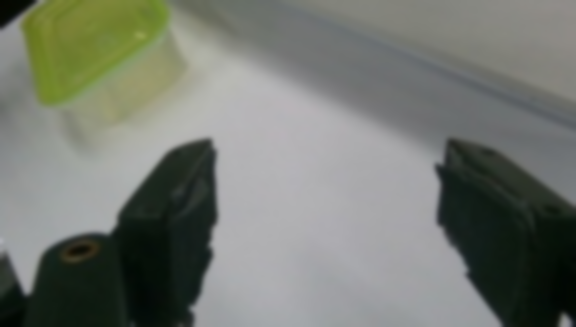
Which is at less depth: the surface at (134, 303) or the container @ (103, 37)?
surface at (134, 303)
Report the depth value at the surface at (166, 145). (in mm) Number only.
288
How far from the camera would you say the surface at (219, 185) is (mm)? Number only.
256
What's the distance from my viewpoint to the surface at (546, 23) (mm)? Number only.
215
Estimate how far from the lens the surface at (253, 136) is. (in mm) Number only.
266
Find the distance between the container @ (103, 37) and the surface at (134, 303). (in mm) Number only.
283
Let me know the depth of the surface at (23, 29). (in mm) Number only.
347
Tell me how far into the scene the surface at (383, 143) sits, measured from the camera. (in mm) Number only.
231
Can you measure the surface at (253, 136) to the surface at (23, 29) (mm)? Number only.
238
